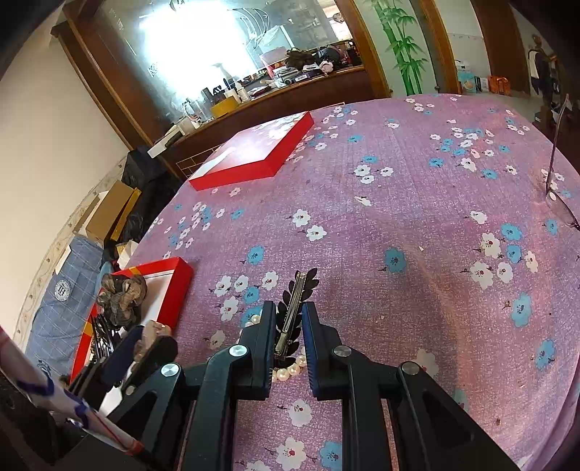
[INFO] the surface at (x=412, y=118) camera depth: 32.6 centimeters
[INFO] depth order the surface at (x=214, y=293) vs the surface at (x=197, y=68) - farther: the surface at (x=197, y=68)
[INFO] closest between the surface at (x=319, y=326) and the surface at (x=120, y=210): the surface at (x=319, y=326)
